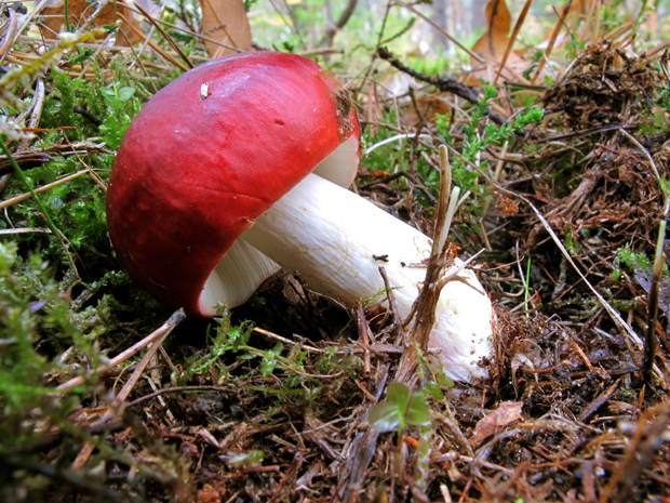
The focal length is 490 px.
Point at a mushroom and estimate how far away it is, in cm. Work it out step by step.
Location: (269, 201)
Edge pixels: (130, 127), (490, 325)
Size in pixels = sqrt((490 - 130)^2 + (325 - 127)^2) = 411 px
Physical size ≈ 9.8 cm
Distance = focal length * physical size / size in pixels = 490 * 9.8 / 411 = 11.7 cm
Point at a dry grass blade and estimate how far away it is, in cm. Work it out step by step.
Location: (132, 381)
Edge pixels: (74, 467), (179, 309)
Size in pixels = sqrt((179 - 74)^2 + (467 - 309)^2) = 190 px
Physical size ≈ 4.3 cm
Distance = focal length * physical size / size in pixels = 490 * 4.3 / 190 = 11.1 cm
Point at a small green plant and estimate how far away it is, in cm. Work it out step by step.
Location: (482, 140)
Edge pixels: (452, 174), (526, 108)
Size in pixels = sqrt((526 - 452)^2 + (174 - 108)^2) = 99 px
Physical size ≈ 3.7 cm
Distance = focal length * physical size / size in pixels = 490 * 3.7 / 99 = 18.3 cm
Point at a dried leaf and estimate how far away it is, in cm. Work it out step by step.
Location: (497, 421)
Edge pixels: (470, 440), (522, 402)
Size in pixels = sqrt((522 - 470)^2 + (440 - 402)^2) = 64 px
Physical size ≈ 1.5 cm
Distance = focal length * physical size / size in pixels = 490 * 1.5 / 64 = 11.5 cm
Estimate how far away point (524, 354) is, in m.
0.135
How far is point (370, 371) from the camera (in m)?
0.113
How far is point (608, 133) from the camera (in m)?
0.189
